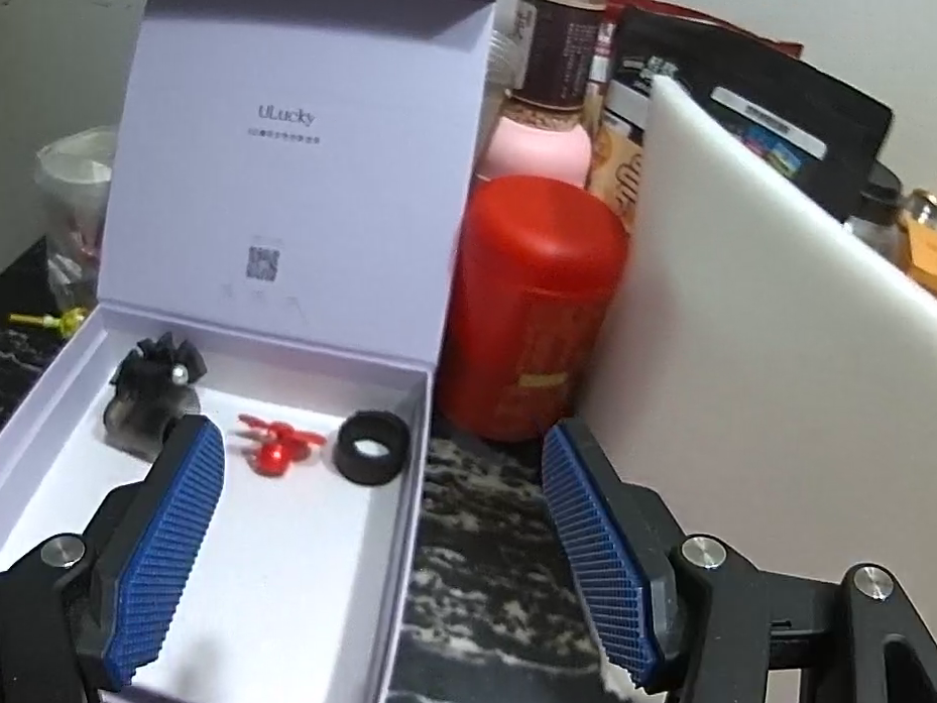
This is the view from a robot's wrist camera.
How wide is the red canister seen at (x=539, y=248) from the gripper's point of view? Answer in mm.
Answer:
Roughly 89 mm
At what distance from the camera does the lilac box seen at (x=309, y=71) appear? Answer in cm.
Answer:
Roughly 35.6 cm
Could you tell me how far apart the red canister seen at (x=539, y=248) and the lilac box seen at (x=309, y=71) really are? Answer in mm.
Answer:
Roughly 169 mm
